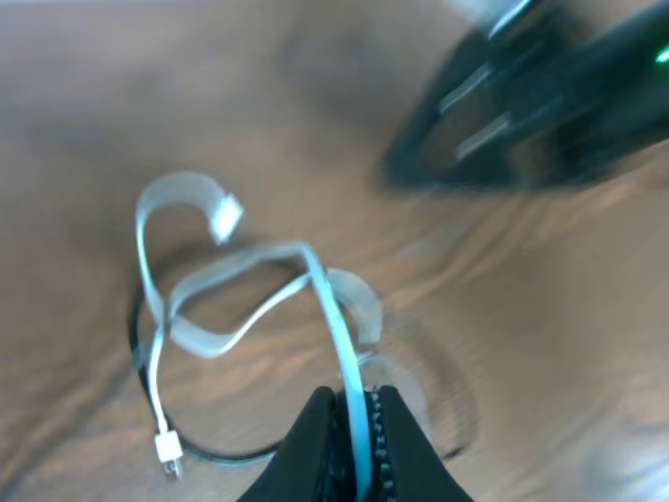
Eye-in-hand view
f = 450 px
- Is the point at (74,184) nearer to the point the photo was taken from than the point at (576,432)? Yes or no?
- Yes
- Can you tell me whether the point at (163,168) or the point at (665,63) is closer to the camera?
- The point at (665,63)
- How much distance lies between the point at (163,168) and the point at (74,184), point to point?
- 6.0 centimeters
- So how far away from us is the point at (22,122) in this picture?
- 32.1 centimeters
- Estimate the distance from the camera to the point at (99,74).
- 35.6 centimeters
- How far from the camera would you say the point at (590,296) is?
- 45.9 centimeters
